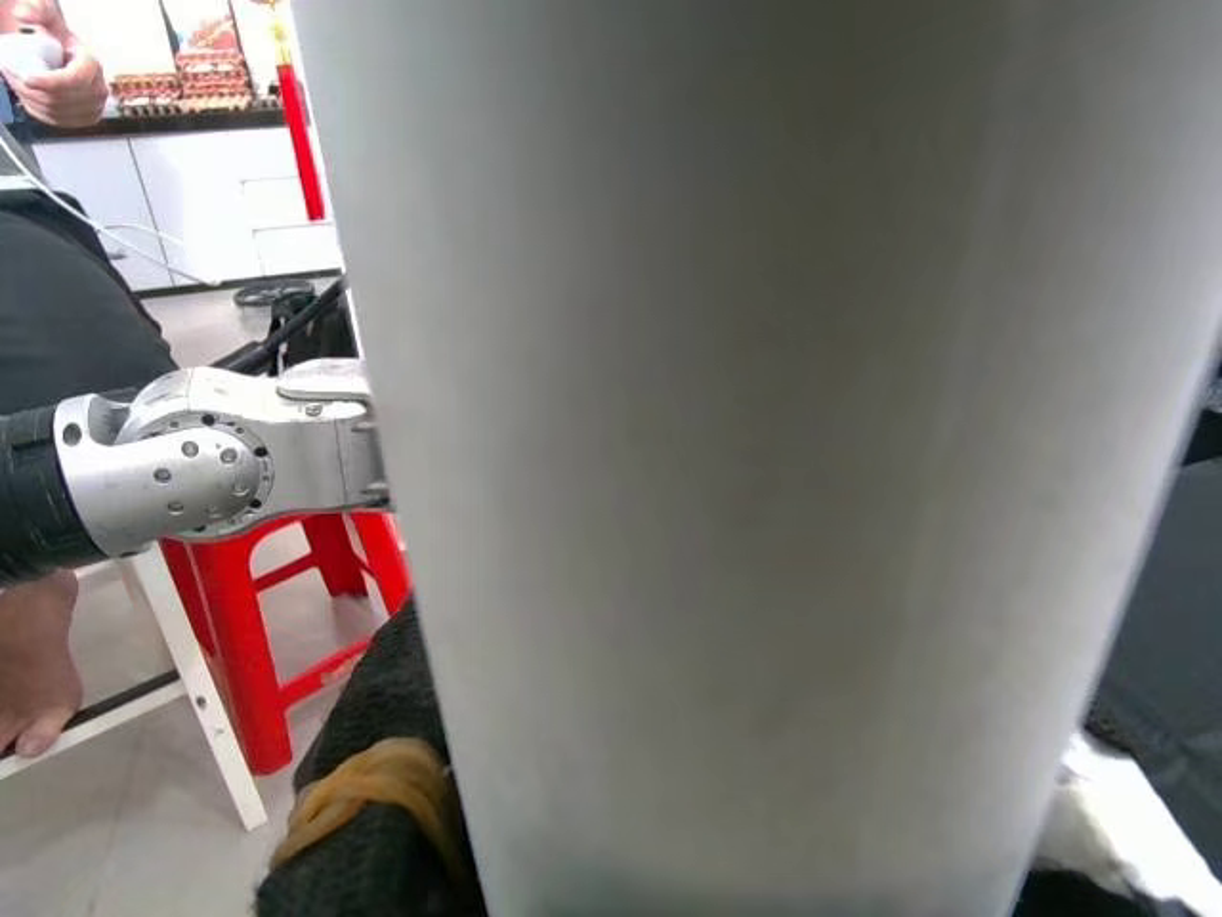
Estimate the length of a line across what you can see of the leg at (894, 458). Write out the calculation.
Real size ≈ 5.2 cm
Endpoints: (384, 458), (1177, 458)
Size in the image = 1177 - 384 = 793 px
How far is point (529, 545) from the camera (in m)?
0.050
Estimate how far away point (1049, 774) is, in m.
0.060
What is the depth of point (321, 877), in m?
0.062
